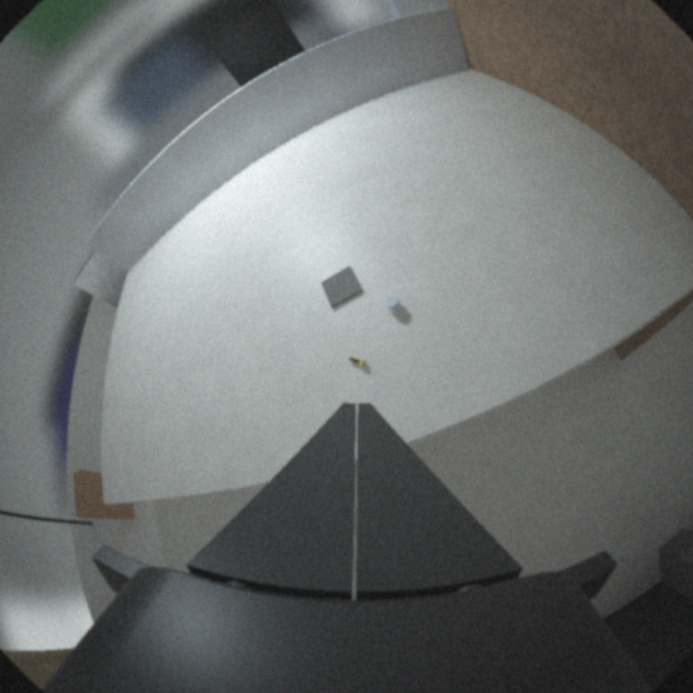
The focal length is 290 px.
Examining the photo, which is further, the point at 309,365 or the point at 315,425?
the point at 309,365

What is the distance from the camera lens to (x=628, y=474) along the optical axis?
1.883 ft

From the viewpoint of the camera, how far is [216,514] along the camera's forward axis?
3.845 ft

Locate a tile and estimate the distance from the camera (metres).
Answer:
(341, 286), 0.500 metres

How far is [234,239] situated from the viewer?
28.63 inches

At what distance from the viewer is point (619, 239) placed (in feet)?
1.029

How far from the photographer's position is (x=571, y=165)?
39.2 centimetres

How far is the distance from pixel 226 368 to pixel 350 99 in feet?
3.332

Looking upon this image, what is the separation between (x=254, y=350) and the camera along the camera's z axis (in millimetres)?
541

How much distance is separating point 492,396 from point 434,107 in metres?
0.845

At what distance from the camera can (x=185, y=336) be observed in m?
0.667

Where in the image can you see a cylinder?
(393,304)

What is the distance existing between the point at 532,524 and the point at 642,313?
0.783 metres

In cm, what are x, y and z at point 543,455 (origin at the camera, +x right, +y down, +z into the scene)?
(66.1, 36.7, 75.5)

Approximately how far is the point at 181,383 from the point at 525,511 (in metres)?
1.102

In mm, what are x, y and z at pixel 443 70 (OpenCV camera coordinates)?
(372, -1065, 693)

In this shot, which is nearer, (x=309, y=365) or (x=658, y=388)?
(x=309, y=365)

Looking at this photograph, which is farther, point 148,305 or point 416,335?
point 148,305

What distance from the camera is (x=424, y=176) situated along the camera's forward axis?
20.91 inches
